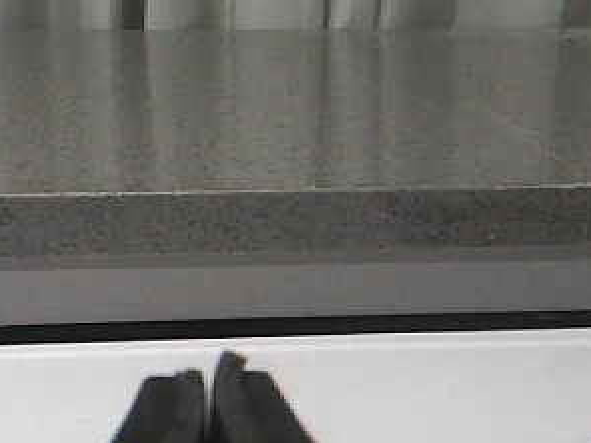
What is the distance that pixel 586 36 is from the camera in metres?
1.144

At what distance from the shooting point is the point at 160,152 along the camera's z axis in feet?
2.070

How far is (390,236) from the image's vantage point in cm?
58.5

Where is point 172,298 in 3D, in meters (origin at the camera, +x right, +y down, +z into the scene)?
(-0.074, 0.046, 0.585)

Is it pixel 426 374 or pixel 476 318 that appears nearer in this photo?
pixel 426 374

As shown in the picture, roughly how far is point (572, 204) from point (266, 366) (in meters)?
0.204

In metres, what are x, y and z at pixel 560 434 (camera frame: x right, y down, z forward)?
(0.133, 0.108, 0.515)

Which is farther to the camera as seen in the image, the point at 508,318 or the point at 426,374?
the point at 508,318

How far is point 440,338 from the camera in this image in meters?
0.608

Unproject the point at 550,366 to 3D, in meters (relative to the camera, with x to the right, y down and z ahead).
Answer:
(0.145, 0.083, 0.582)

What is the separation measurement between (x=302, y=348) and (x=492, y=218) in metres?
0.136

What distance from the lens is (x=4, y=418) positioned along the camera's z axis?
49.6 centimetres

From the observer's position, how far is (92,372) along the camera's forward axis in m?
0.545

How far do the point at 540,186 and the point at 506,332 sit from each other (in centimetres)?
9.5

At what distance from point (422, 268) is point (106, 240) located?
0.193 metres

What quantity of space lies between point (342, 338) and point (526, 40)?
613mm

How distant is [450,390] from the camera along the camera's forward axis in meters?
0.551

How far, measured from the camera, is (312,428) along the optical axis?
0.506 meters

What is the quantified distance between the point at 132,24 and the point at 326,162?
617 millimetres

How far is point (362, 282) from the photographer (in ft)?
1.980
